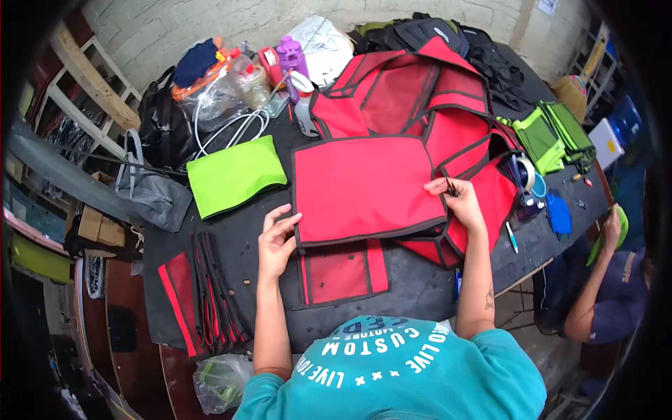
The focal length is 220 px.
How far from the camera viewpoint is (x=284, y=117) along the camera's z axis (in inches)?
24.68

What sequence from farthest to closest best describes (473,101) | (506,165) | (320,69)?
(320,69)
(506,165)
(473,101)

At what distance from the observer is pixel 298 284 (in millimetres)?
448

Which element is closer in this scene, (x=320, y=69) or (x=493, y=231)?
(x=493, y=231)

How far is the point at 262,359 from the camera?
31.5cm

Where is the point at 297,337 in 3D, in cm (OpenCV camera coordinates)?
(-7.4, 28.2, 40.9)

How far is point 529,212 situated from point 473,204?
225mm

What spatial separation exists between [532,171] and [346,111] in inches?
19.63

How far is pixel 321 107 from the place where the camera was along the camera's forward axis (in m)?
0.491

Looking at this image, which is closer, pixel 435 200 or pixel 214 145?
pixel 435 200

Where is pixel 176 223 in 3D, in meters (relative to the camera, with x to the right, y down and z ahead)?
(-0.450, 0.042, 0.508)

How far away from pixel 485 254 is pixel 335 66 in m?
0.687

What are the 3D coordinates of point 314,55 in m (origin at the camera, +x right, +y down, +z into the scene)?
(-0.061, -0.535, 0.608)

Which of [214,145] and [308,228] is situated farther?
[214,145]

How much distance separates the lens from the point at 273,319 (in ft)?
1.164

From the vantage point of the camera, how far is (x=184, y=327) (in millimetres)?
394

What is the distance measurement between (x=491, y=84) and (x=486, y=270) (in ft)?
2.496

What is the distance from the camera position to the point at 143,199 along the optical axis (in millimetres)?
393

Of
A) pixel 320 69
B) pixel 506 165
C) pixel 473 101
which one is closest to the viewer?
pixel 473 101

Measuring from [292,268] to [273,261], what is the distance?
111mm

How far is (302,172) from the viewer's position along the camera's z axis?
1.292 feet

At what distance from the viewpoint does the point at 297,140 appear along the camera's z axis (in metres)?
0.584

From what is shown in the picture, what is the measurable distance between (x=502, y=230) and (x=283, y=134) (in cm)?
68.0
